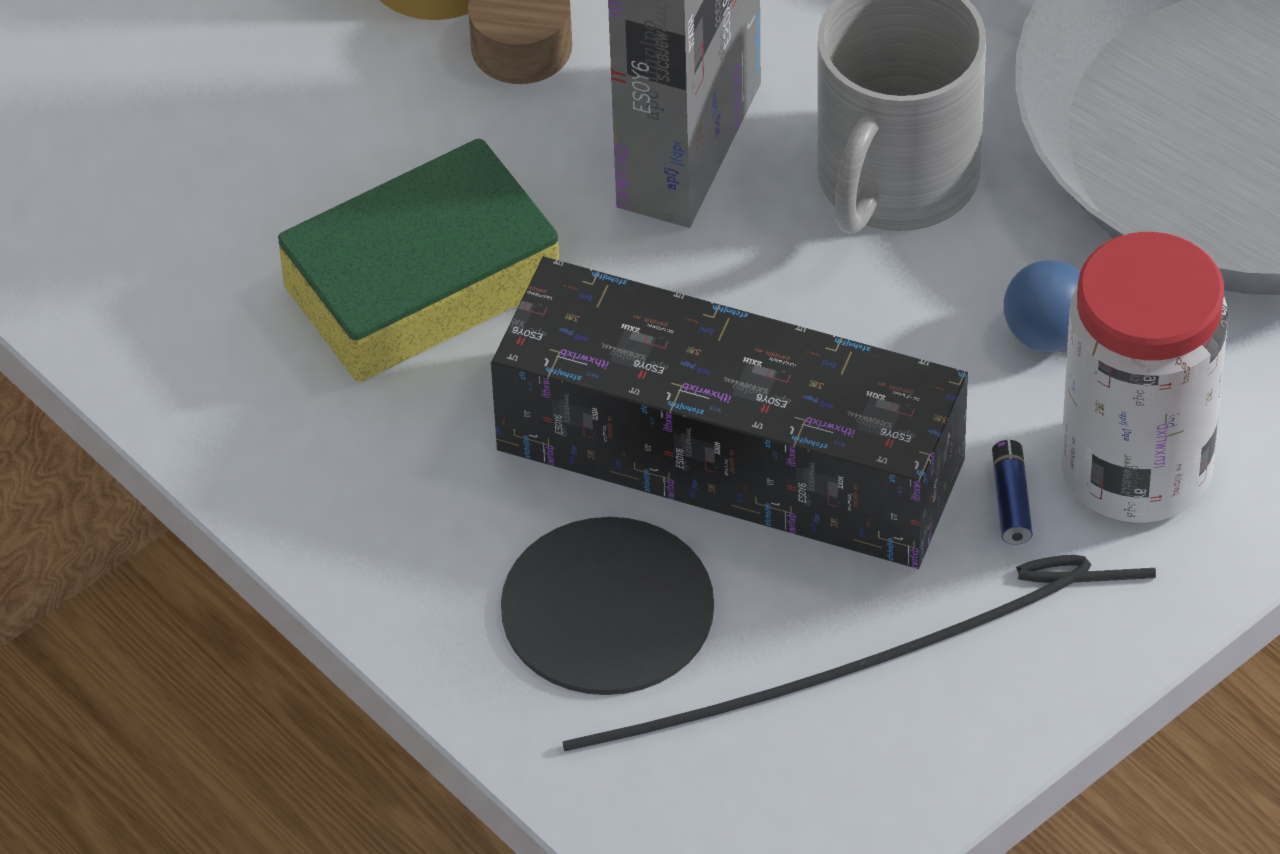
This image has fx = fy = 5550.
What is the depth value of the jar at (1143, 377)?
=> The camera is separated from the jar at (1143, 377) by 2.44m.
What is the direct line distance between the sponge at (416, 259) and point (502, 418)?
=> distance from the sponge at (416, 259) to point (502, 418) is roughly 0.10m
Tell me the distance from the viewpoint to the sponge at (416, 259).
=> The sponge at (416, 259) appears at a camera distance of 2.59m.
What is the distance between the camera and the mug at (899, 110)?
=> Along the camera's viewing axis, the mug at (899, 110) is 2.57m out.
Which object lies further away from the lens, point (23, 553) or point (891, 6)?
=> Depth comparison of point (23, 553) and point (891, 6): the farther is point (23, 553).
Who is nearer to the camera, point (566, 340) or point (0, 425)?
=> Comparing point (566, 340) with point (0, 425), the nearer to the camera is point (566, 340).
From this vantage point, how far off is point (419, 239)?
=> In camera coordinates, point (419, 239) has a depth of 2.60m.
